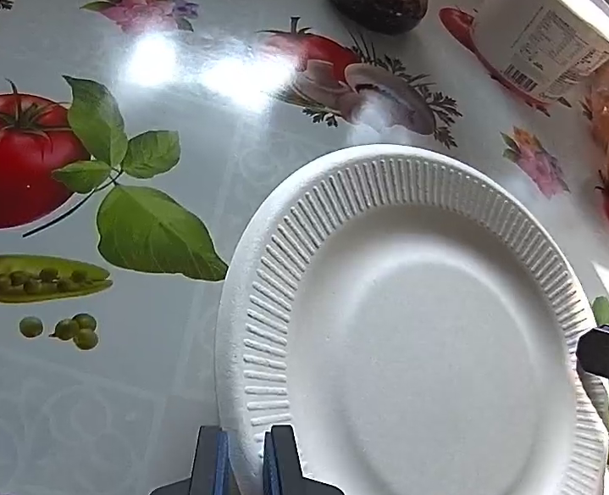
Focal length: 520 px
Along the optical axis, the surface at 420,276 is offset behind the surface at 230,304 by 4.3 centimeters.
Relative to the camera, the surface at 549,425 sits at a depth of 17.6 centimeters.
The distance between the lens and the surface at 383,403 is 15.3 centimeters.
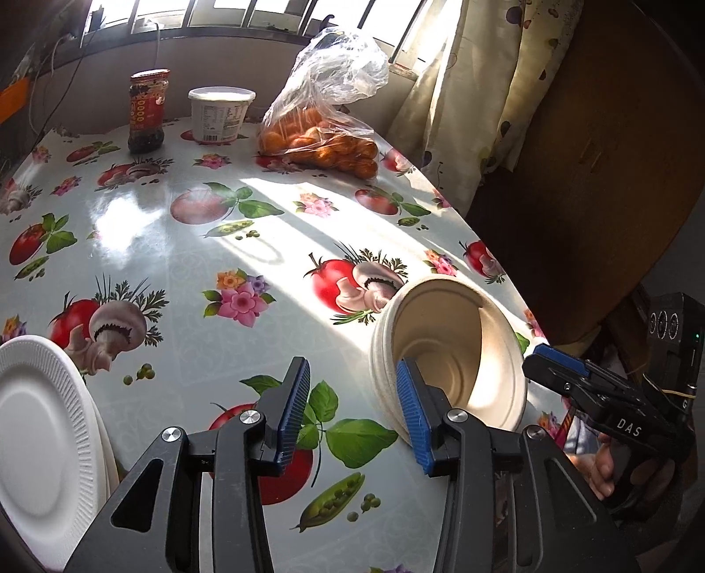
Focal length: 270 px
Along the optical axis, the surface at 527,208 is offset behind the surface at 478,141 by 32.4 centimeters.
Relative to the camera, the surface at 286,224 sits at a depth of 28.4 centimeters.
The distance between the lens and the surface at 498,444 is 6.3 centimeters.
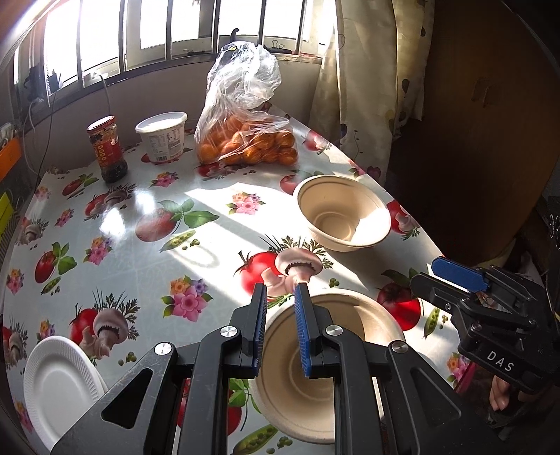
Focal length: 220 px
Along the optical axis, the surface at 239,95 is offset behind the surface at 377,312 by 16.0 centimeters.
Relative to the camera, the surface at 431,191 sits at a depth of 79.4 centimeters.
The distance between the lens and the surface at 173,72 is 42.7 centimeters.
